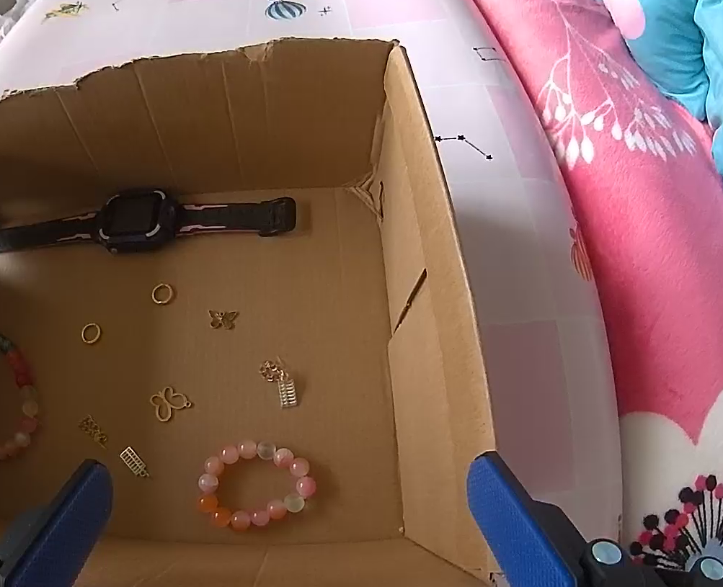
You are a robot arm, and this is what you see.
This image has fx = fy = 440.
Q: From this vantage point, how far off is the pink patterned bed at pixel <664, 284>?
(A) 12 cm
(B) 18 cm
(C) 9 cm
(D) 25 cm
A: D
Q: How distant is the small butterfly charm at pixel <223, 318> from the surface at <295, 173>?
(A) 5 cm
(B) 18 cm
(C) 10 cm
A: C
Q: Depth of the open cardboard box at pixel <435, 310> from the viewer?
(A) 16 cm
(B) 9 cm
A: A
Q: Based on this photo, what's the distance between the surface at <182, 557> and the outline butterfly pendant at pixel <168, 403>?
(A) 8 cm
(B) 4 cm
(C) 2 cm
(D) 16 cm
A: A
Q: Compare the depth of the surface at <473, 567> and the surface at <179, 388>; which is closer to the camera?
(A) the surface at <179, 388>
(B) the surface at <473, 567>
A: B
